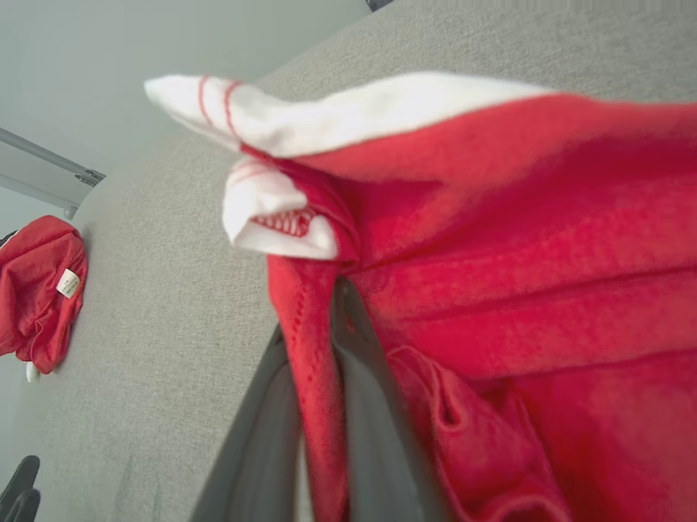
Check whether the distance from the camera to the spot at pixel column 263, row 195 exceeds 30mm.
yes

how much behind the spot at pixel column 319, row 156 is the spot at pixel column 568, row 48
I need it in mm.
102mm

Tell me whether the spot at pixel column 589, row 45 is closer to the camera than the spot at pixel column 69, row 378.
yes

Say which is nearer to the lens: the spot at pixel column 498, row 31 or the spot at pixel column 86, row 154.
the spot at pixel column 498, row 31

